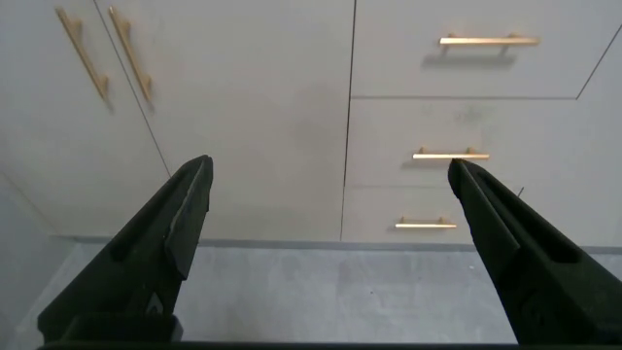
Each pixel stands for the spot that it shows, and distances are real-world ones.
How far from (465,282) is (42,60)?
1.019 metres

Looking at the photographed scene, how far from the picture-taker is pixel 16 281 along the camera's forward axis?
0.786 meters

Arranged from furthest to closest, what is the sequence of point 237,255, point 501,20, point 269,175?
point 237,255, point 269,175, point 501,20

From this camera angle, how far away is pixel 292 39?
0.477 metres

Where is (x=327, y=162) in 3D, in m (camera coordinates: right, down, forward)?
(0.030, -0.023, 0.635)

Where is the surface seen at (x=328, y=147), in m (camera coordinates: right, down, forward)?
(0.031, -0.052, 0.609)

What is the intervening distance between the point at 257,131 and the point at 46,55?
366 mm

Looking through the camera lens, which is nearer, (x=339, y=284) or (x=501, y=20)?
(x=501, y=20)

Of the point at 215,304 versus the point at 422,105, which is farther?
the point at 215,304

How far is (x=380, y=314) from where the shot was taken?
774mm

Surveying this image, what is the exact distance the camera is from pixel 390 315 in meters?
0.772

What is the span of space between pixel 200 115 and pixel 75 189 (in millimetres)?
417

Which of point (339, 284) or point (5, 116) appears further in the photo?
point (339, 284)

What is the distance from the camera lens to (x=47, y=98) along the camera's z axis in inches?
22.63

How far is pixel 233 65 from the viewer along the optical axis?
51.0cm

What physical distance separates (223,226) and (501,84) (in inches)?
26.37

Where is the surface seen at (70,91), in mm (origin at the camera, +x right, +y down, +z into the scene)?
(-437, -149, 564)

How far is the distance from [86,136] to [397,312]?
79.9cm

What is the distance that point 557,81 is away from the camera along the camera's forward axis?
1.683 ft

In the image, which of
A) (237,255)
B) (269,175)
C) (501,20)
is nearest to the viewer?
(501,20)

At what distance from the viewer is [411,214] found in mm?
732

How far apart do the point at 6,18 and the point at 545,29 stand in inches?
31.74

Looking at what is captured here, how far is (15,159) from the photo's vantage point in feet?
2.228
